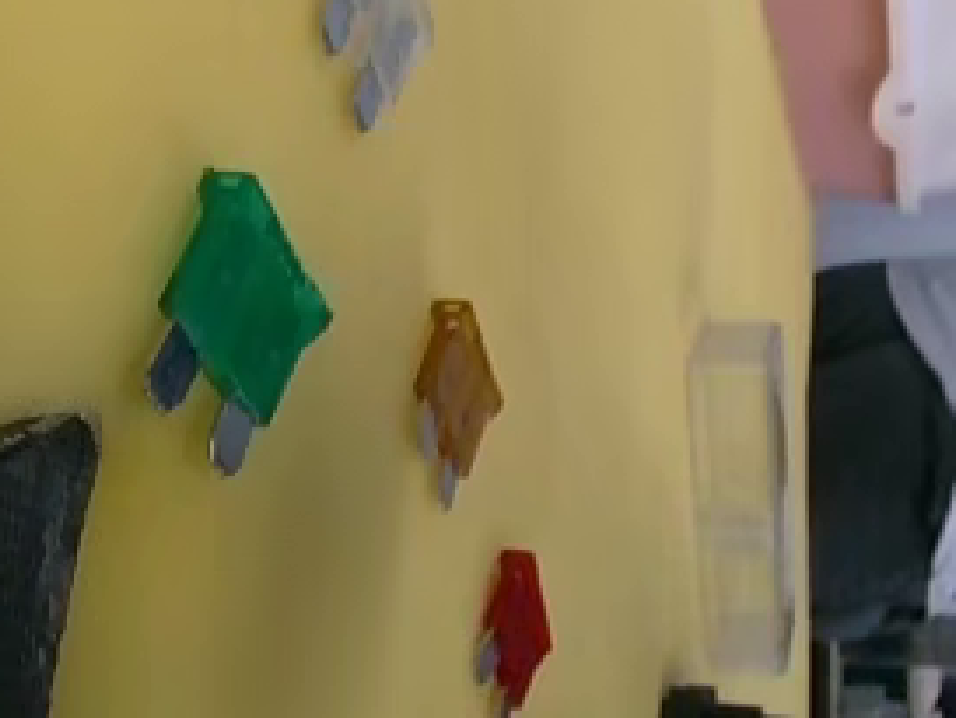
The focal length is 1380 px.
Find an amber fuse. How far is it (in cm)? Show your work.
Location: (453, 383)
Opposite edges: (458, 299), (458, 481)
Span in pixels = 481 − 299 = 182 px
Physical span ≈ 2.3 cm
Depth = focal length × physical span / span in pixels = 1380 × 2.3 / 182 = 17.4 cm
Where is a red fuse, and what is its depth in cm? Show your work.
Location: (516, 621)
Opposite edges: (514, 548), (514, 712)
Span in pixels = 712 − 548 = 164 px
Physical span ≈ 2.2 cm
Depth = focal length × physical span / span in pixels = 1380 × 2.2 / 164 = 18.5 cm
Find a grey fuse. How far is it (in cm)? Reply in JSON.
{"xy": [376, 1], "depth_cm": 14.5}
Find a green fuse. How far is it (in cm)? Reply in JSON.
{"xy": [243, 295], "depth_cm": 11.2}
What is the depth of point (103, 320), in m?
0.10
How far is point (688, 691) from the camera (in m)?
0.30
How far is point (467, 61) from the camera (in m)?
0.18
